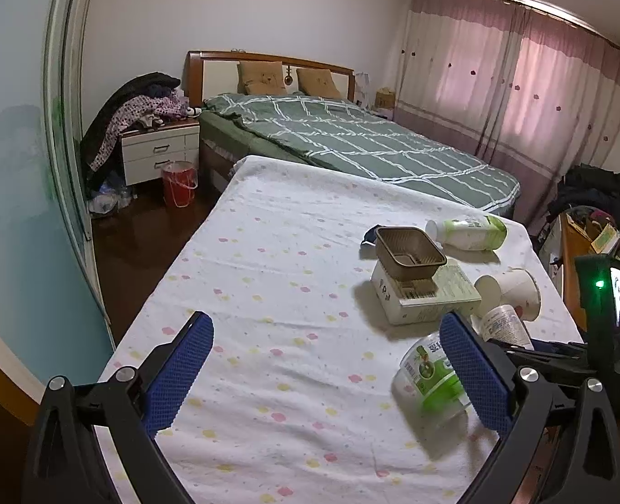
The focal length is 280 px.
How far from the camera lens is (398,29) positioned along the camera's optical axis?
104.81 inches

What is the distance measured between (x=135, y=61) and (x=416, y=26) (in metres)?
3.20

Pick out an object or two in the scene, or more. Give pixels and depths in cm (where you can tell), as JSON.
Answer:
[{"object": "green label", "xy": [435, 383], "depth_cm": 18.3}, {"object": "brown foil tray", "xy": [410, 253], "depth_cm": 32.2}, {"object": "bed", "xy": [349, 139]}, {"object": "white-green bottle", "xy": [469, 233], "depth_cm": 38.6}, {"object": "flat carton box", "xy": [421, 299], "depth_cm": 26.5}, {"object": "table", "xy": [258, 280], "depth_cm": 29.6}]

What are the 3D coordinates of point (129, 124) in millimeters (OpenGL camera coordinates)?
(-1181, 802, -1395)

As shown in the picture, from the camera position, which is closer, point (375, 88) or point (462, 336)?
point (462, 336)

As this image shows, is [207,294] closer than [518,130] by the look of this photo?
Yes

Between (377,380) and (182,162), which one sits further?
(182,162)

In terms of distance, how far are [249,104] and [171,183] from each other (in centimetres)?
78.8

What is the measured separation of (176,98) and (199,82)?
318mm

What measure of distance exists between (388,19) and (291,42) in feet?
5.05

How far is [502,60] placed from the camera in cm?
191.8

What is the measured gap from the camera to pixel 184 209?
5.703 feet

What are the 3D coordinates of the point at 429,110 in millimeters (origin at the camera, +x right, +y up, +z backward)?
(1427, 1688, -2825)

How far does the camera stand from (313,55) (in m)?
2.35

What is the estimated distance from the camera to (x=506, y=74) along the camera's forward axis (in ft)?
6.43

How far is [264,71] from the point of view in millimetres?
2004

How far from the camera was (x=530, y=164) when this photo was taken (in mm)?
2118

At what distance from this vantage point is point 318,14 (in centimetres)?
206.3
